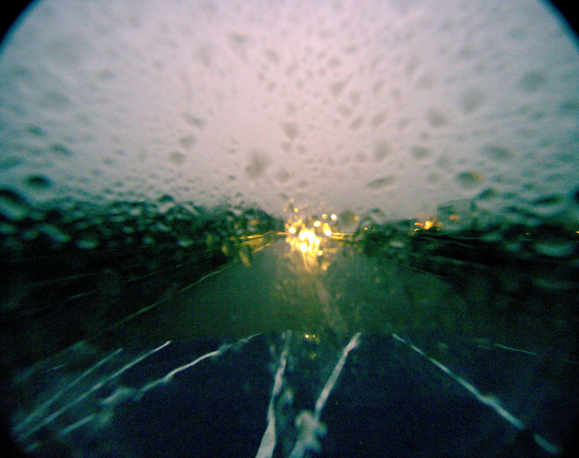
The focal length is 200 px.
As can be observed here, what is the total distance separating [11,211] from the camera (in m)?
51.0

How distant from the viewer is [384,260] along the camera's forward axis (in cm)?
1061

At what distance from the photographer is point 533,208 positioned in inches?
1440

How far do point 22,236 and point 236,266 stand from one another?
78.2m

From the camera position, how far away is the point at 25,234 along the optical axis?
5348 cm

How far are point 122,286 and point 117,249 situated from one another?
91915 millimetres

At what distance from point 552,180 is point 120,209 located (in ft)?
316

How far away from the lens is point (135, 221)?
78908mm

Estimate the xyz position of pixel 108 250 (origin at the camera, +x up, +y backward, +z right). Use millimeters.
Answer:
(-7021, -74683, -66824)

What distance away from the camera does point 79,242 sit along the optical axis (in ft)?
225

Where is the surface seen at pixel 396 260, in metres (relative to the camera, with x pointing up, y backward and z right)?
(-1.42, -10.03, 5.22)

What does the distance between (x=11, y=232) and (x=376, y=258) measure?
3320 inches

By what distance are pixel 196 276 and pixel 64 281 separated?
3.49 m

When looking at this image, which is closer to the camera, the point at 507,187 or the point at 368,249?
the point at 368,249

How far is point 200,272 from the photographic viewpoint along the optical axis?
8480 millimetres

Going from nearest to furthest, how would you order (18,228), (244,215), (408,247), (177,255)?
(177,255) < (408,247) < (244,215) < (18,228)

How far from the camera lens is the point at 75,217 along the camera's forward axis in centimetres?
6519

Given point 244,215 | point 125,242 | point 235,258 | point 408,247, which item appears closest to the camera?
point 408,247

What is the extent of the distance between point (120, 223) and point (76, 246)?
13692 millimetres

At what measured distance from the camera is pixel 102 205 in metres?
73.2

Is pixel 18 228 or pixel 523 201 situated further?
pixel 18 228

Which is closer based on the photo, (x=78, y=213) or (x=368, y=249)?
(x=368, y=249)

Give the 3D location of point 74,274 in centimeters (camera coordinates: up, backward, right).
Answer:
(-84, -397, -422)
